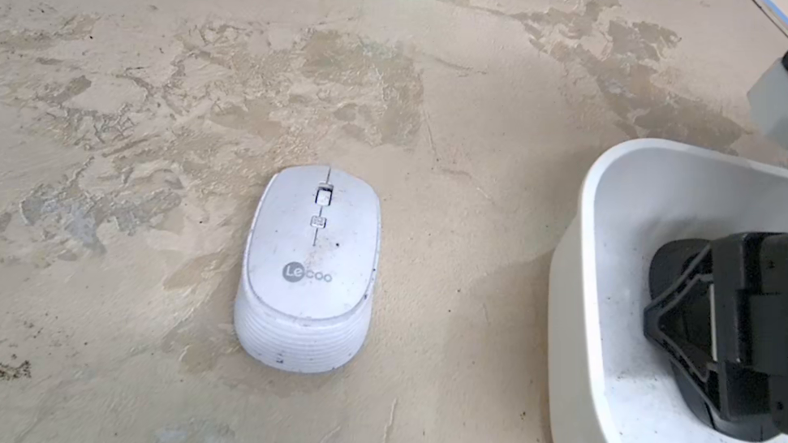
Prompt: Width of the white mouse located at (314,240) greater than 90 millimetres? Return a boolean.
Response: False

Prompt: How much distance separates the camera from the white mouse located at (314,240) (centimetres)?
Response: Around 23.2 centimetres

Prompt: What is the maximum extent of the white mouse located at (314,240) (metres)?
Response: Around 0.094 metres

